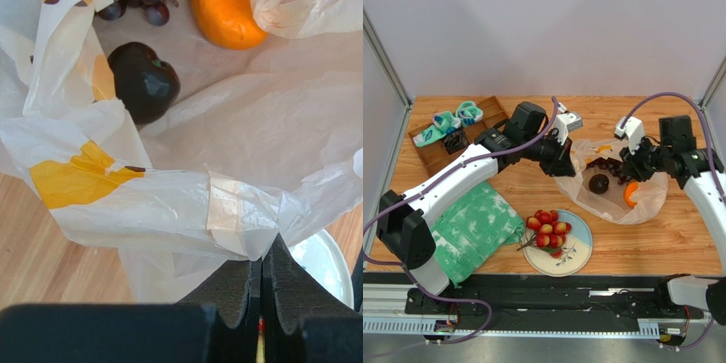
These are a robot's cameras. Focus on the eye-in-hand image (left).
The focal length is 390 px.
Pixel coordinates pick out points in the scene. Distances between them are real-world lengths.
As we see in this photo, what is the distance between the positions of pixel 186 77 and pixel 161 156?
86mm

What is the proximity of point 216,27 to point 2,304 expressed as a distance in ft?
0.960

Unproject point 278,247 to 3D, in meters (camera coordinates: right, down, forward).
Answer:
(0.030, 0.020, 0.115)

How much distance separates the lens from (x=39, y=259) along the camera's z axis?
34.6 cm

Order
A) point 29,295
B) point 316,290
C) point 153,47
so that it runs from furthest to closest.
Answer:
point 153,47 → point 29,295 → point 316,290

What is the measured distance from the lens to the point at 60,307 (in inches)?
1.43

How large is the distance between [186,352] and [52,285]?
0.339m

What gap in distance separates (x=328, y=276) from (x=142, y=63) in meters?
0.269

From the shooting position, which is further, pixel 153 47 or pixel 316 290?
pixel 153 47

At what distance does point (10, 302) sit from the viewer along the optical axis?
1.115 ft

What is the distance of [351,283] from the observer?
1.219ft

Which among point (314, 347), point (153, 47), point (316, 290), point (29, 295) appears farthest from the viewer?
point (153, 47)

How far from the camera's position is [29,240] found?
1.136ft

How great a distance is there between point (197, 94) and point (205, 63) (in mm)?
41

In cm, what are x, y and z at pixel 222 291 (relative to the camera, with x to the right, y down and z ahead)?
(0.9, 2.4, 8.4)

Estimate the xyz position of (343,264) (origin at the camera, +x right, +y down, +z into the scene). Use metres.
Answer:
(0.167, 0.087, 0.375)

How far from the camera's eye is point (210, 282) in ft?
0.299

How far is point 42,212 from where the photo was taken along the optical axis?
351 millimetres

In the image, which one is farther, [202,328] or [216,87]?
[216,87]

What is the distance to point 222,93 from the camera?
36.0cm

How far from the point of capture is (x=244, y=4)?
0.339m

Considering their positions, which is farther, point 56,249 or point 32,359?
point 56,249

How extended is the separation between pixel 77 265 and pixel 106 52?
190mm
